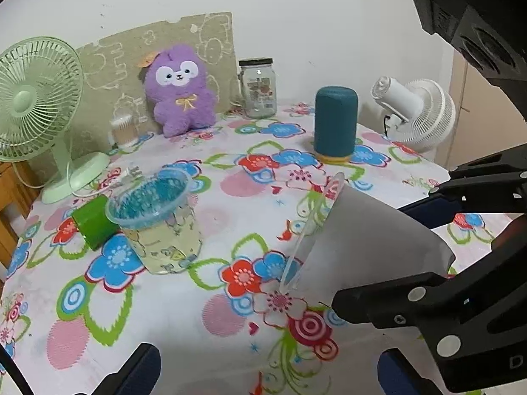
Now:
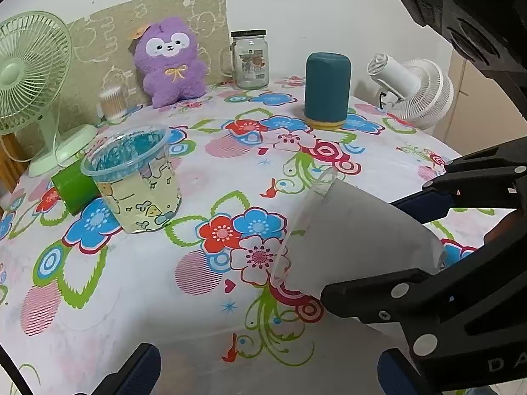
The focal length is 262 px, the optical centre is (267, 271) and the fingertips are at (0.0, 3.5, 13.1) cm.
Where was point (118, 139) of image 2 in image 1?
[137, 179]
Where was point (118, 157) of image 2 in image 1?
[140, 200]
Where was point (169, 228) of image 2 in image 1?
[192, 271]
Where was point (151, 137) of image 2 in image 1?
[171, 182]
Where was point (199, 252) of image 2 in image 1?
[223, 295]
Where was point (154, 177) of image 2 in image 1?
[178, 224]
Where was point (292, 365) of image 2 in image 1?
out of view
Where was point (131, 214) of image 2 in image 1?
[157, 258]
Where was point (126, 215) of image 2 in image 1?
[151, 259]
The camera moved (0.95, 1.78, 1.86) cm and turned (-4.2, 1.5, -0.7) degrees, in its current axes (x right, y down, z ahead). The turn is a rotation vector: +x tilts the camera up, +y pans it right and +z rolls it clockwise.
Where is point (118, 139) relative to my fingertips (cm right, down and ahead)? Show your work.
Match in image 1: (137, 179)
Lens distortion: too large to triangulate
Depth ≈ 18.4 cm
Right of the camera ≈ -13.3 cm
Down from the camera ≈ -11.7 cm
Offset = (right, down, depth) - fingertips = (-13.3, -11.7, 18.4) - (0.0, 3.5, 13.1) = (-13.3, -15.2, 5.3) cm
Between the fingers? no
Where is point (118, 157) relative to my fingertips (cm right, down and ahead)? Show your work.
Match in image 1: (140, 200)
Lens distortion: too large to triangulate
Depth ≈ 19.3 cm
Right of the camera ≈ -13.5 cm
Down from the camera ≈ -10.3 cm
Offset = (right, down, depth) - fingertips = (-13.5, -10.3, 19.3) - (0.0, 3.5, 13.1) = (-13.5, -13.8, 6.2) cm
Between the fingers? no
